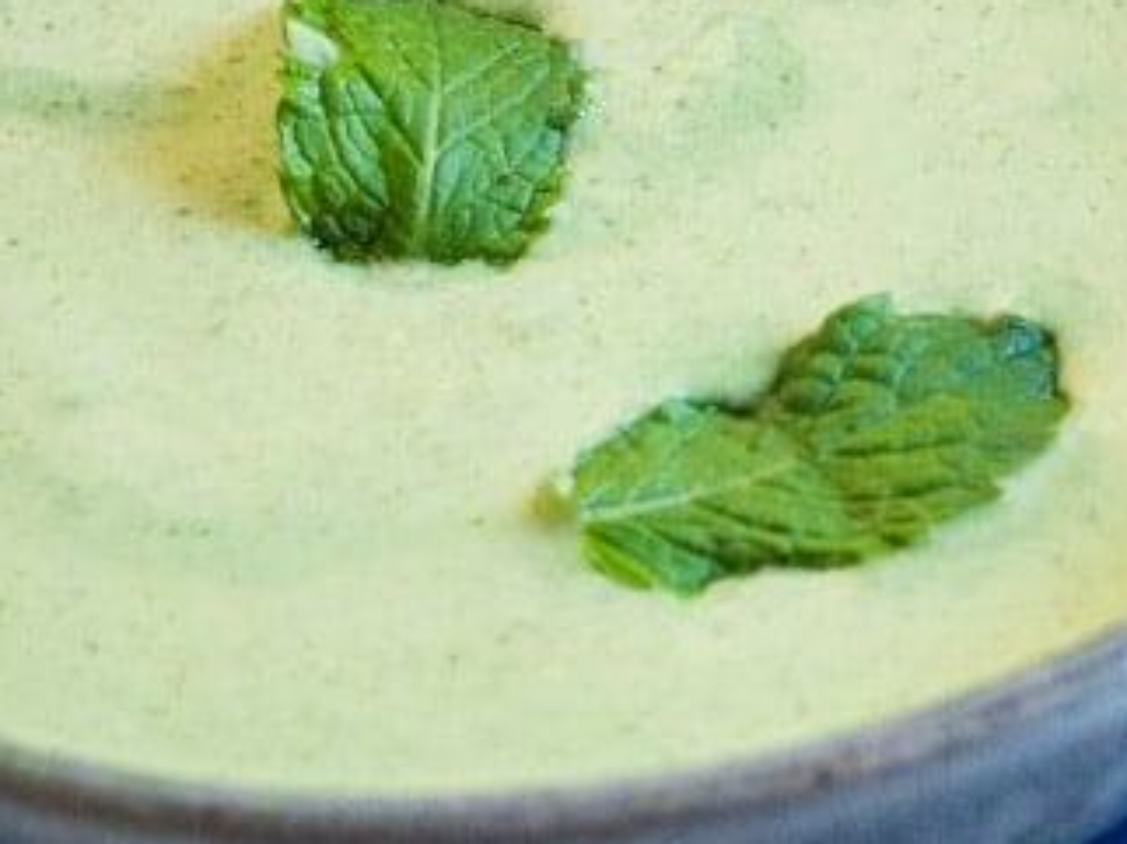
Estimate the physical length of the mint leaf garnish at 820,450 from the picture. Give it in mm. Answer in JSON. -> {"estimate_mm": 33}
